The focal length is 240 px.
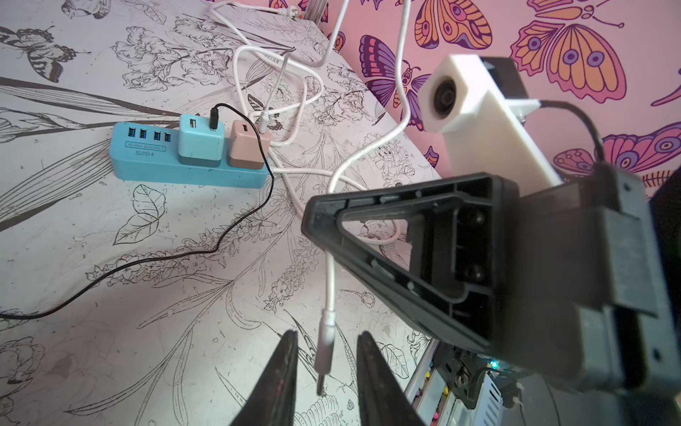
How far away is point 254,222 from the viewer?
0.982 feet

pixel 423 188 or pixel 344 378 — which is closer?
pixel 423 188

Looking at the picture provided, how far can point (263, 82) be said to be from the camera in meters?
0.44

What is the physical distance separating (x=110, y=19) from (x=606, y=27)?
76.4 cm

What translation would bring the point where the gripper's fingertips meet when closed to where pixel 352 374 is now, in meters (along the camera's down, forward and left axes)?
(0.122, 0.171, -0.026)

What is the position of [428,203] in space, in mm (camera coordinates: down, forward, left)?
(-2, 103, -43)

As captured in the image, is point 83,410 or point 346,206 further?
point 83,410

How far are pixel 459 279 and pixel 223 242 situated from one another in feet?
0.80

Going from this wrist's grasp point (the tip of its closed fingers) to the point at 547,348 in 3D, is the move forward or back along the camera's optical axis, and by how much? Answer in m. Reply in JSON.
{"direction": "back", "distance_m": 0.025}

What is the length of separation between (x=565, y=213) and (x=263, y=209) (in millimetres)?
286

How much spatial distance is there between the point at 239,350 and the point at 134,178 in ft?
0.65

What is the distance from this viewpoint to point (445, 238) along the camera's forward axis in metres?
0.10

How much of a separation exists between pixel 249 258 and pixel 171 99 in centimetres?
23.8

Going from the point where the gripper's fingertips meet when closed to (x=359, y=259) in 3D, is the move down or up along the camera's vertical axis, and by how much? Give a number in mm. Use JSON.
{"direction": "up", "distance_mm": 31}

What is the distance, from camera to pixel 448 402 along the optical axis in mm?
305

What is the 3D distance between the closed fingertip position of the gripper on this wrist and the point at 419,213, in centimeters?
6.8

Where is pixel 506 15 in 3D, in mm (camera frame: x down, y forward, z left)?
(-341, 450, -335)

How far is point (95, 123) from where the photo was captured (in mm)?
266

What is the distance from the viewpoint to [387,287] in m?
0.09

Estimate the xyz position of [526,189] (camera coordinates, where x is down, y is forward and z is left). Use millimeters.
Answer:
(-9, 113, -93)

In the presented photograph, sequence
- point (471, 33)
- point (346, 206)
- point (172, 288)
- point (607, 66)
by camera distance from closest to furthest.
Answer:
point (346, 206) → point (172, 288) → point (607, 66) → point (471, 33)

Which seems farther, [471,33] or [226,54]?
[471,33]

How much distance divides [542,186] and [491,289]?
56 mm

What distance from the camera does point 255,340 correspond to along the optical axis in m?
0.24

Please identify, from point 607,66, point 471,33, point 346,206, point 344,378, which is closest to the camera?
point 346,206

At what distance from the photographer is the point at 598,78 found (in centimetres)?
40.7

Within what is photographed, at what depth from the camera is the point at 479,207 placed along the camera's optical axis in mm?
99
